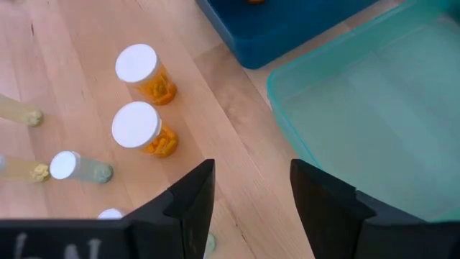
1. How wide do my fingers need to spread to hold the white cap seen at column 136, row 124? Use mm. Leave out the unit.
44
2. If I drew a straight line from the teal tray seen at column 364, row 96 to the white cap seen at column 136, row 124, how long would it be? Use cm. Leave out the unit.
23.5
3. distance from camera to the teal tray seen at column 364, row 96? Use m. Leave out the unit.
0.251
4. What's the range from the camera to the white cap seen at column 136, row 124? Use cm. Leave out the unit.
20.3
